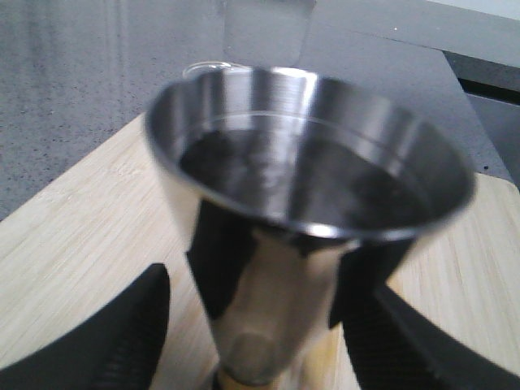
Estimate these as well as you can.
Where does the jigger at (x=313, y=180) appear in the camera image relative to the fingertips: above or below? above
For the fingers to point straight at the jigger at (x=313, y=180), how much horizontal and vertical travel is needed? 0.5 inches to the right, 1.4 inches up
